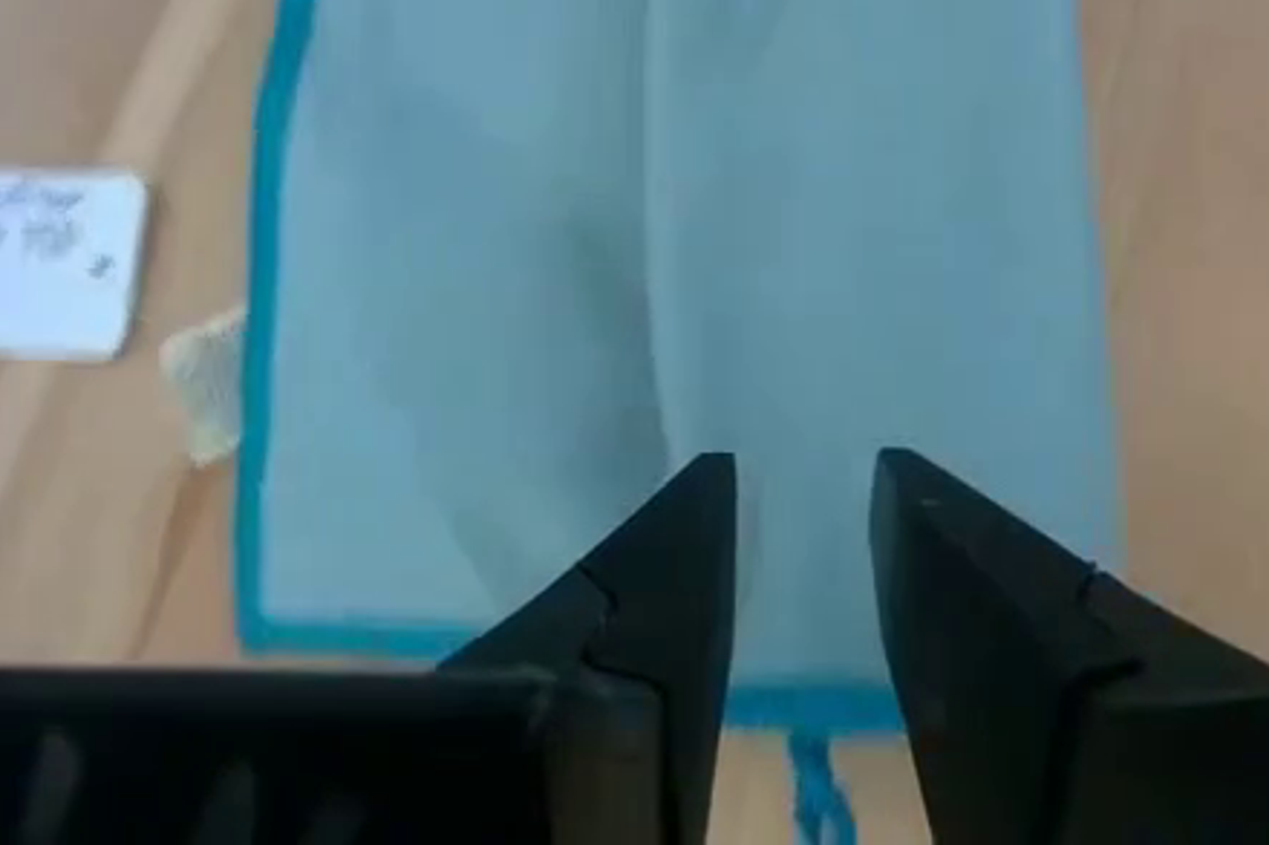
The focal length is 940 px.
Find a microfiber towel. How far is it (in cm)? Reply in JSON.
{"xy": [687, 211], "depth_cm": 16.4}
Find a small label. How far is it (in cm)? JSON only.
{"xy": [12, 263], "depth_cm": 17.5}
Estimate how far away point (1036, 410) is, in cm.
15.5
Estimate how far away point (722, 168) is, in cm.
16.5
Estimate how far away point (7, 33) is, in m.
0.185
